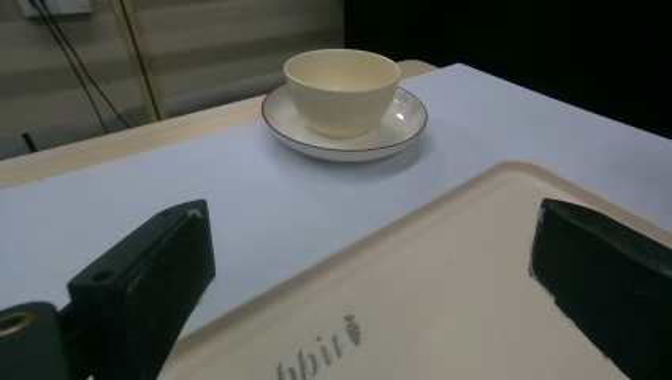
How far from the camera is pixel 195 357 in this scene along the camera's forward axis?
0.626ft

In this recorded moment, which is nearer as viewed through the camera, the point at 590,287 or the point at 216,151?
the point at 590,287

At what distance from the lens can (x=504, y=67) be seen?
2.791ft

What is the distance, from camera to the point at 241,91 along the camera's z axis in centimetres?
153.8

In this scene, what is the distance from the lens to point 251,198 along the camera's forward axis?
0.30 metres

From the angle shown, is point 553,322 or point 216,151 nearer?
point 553,322

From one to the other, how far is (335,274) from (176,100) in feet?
4.59

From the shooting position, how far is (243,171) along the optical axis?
331mm

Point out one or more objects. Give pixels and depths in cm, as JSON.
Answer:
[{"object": "bowl", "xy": [341, 78], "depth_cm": 40.8}, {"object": "tray", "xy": [476, 277], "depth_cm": 24.3}]

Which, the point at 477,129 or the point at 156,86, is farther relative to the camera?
the point at 156,86

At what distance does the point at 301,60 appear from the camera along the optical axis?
380 millimetres

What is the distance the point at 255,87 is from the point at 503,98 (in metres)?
1.28

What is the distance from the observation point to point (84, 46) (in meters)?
1.11

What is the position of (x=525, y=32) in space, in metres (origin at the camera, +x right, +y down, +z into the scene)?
(0.432, -0.362, 0.781)

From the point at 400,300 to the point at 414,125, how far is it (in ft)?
0.68

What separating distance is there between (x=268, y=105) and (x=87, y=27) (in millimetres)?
1108

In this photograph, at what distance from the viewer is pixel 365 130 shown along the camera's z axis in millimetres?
361

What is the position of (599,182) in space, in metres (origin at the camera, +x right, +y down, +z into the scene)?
(0.264, -0.007, 0.342)
